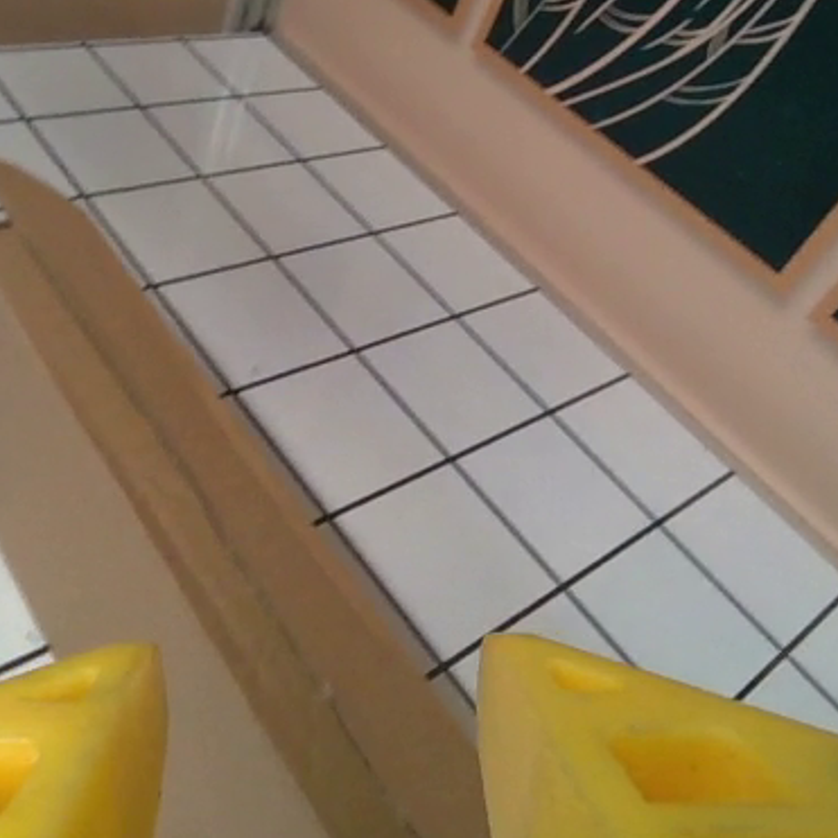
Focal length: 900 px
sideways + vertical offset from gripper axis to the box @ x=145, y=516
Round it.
5 cm to the left, 9 cm down

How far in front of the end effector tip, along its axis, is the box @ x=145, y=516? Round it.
about 15 cm

